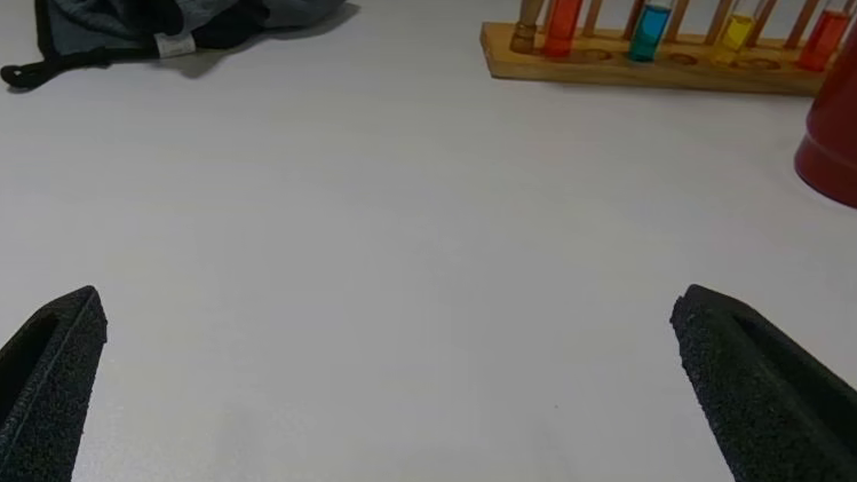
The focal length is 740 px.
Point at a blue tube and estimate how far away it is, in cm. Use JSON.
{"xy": [656, 14], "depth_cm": 48.4}
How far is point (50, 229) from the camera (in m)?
0.350
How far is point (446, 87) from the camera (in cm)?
46.3
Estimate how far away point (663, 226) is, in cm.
37.0
